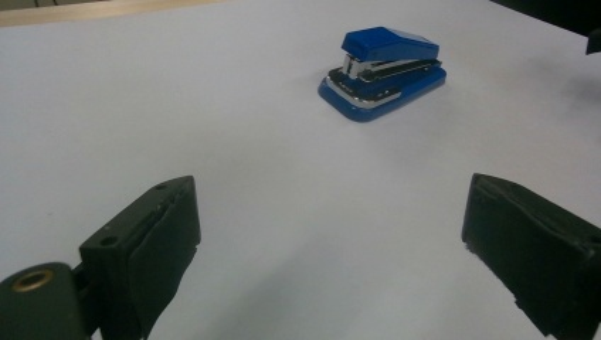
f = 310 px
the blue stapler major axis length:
10.6 centimetres
